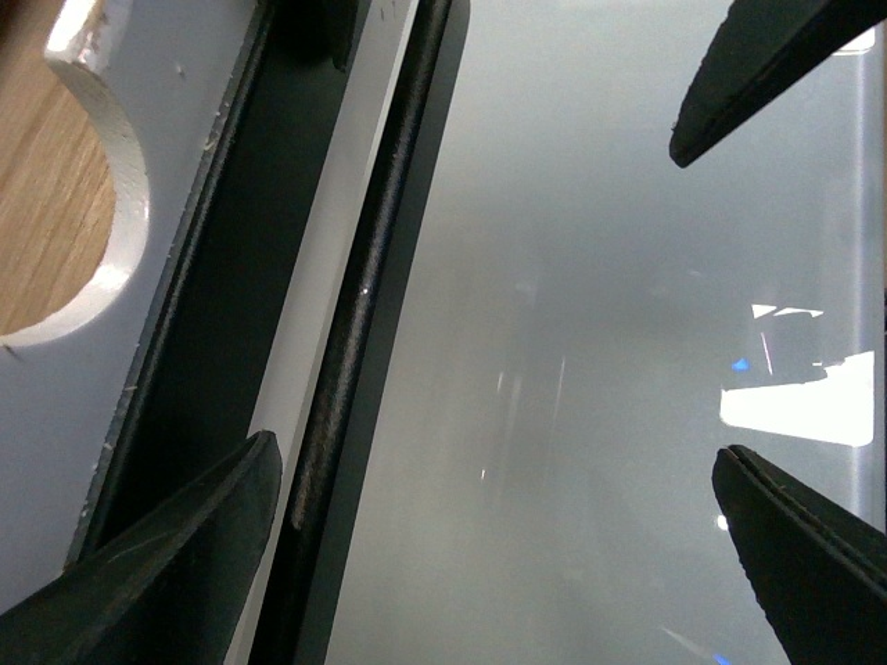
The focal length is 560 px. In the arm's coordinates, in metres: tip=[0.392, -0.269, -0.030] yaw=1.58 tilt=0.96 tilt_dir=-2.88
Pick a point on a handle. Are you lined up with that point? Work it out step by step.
Handle: pixel (367, 306)
Spot straight below the gripper: (578, 520)
Offset right in the picture ≈ -0.014 m
Offset up in the picture ≈ 0.021 m
Picture right, in the arm's axes = (cos(yaw), sin(yaw)) = (cos(1.58), sin(1.58)) = (-0.009, 1.000)
Picture up, in the arm's axes = (-sin(yaw), cos(yaw)) = (-1.000, -0.009)
Move = offset right × picture right + offset up × picture up = -0.014 × (-0.009, 1.000) + 0.021 × (-1.000, -0.009) = (-0.021, -0.014) m
Target = tip + move = (0.392, -0.269) + (-0.021, -0.014) = (0.371, -0.283) m
Length of the move = √((-0.021)² + (-0.014)²) = 0.025 m
Lined up (within 0.02 m)? 0.025 ≥ 0.02, so no
